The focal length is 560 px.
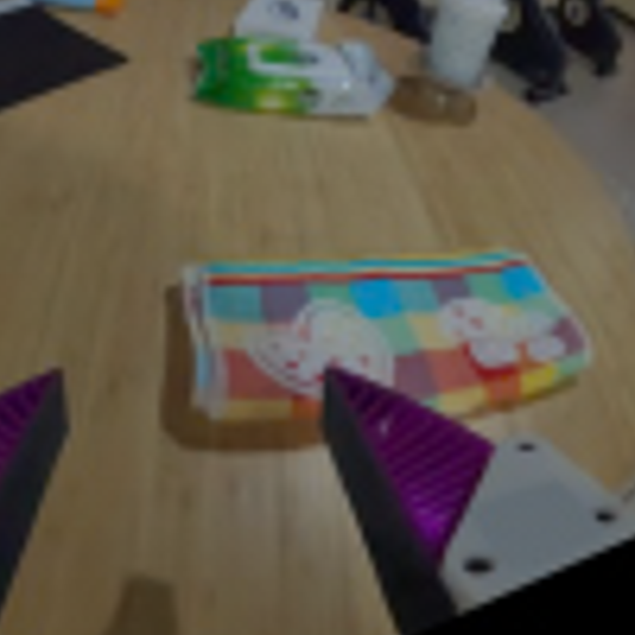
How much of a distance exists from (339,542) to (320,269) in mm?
189

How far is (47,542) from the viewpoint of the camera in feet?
0.780

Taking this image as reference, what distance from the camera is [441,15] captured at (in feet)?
1.916

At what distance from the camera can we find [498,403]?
36.5cm

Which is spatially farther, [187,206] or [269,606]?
[187,206]

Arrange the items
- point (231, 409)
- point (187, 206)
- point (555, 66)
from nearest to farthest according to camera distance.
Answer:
point (231, 409), point (187, 206), point (555, 66)

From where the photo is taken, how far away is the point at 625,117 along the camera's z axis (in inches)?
125.85

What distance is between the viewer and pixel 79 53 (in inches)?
21.37

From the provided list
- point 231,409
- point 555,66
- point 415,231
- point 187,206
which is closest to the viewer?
point 231,409

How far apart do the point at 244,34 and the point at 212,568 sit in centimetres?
61.3

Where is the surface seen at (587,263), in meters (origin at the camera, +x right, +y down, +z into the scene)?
(0.270, -0.035, 0.504)

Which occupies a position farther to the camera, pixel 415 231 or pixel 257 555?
pixel 415 231

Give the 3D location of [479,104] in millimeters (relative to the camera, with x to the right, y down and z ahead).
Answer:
(229, -269, 691)

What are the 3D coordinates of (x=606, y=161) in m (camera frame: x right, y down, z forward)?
(1.610, -0.706, 2.644)

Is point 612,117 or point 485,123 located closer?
point 485,123

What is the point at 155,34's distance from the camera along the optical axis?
632mm

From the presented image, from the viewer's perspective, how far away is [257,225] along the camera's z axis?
43.1 centimetres

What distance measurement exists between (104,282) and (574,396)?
0.352 meters

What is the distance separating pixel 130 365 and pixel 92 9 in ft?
1.933

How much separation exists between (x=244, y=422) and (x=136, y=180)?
234 mm

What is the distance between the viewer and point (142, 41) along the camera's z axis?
61.1 centimetres

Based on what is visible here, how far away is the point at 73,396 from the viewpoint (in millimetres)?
295

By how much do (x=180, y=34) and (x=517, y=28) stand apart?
2958 mm
